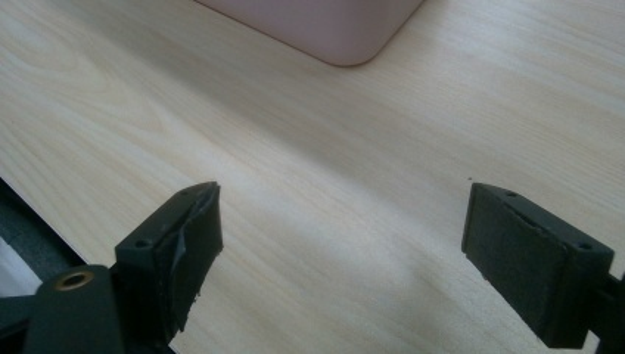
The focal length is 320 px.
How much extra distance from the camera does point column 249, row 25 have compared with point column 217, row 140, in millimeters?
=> 32 mm.
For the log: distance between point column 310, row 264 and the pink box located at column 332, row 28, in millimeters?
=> 106 mm.
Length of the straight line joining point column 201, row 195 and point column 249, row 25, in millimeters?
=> 135 mm.
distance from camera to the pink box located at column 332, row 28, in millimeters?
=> 148 mm.
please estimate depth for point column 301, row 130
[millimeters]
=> 152 mm.
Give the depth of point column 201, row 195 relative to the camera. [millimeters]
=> 87 mm.
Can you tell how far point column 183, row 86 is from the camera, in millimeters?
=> 170 mm.
